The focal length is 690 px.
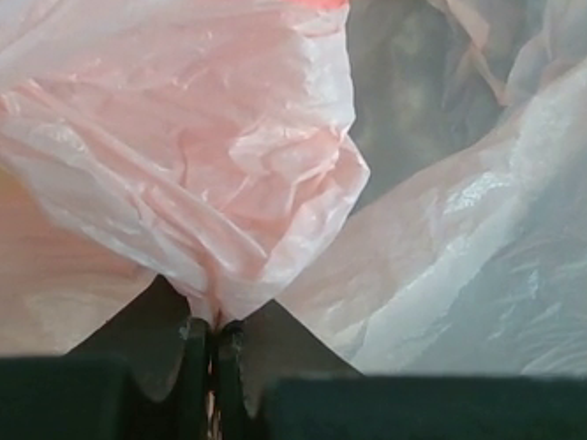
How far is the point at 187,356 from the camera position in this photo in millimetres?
82

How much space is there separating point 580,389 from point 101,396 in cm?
2.4

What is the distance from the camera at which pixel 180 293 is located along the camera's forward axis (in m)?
0.107

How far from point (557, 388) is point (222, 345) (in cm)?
5.8

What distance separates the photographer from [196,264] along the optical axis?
0.338 ft

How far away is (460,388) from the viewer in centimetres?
3.6

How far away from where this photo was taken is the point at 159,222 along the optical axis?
0.333 feet

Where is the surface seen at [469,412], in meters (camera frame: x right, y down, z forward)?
(0.008, 0.009, 0.035)

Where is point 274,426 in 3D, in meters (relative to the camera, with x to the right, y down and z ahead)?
(-0.001, 0.010, 0.034)

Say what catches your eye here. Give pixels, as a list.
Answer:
- bag [189,94]

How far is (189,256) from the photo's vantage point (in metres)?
0.102

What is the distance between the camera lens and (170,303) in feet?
0.338

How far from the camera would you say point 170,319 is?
3.81 inches
